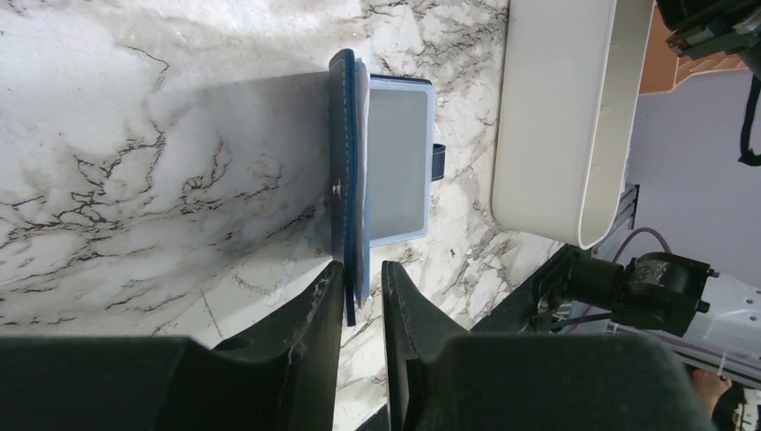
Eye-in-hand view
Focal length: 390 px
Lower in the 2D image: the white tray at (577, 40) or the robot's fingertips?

the robot's fingertips

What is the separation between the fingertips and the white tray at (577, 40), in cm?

23.7 cm

